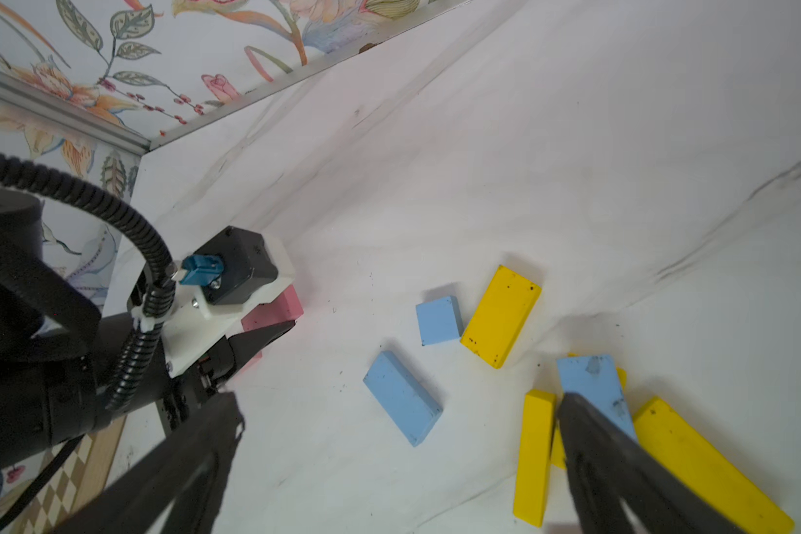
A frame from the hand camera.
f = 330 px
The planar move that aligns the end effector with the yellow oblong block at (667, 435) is 0.143 m right and 0.079 m down.
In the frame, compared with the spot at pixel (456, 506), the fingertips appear higher.
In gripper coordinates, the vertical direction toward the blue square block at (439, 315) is down.
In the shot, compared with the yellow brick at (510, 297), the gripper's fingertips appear lower.
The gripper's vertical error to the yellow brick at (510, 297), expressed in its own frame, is 0.052 m down.
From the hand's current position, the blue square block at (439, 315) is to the right.
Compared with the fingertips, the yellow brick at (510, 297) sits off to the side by 0.080 m right.
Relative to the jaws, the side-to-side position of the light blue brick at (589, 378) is 0.108 m right.
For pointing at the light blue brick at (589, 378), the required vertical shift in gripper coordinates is down.
